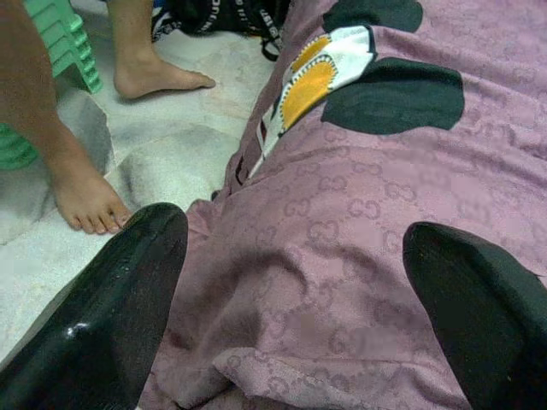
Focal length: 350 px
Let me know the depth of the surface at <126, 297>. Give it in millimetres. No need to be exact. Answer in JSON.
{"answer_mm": 63}
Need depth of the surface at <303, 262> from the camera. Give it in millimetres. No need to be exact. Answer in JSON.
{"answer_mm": 165}
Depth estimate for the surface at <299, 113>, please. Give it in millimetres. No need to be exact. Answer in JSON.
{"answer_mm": 293}
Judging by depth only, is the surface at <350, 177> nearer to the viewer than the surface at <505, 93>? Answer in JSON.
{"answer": true}
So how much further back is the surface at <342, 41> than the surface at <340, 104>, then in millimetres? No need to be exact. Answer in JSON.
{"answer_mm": 51}
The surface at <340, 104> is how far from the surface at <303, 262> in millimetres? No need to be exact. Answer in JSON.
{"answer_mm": 144}
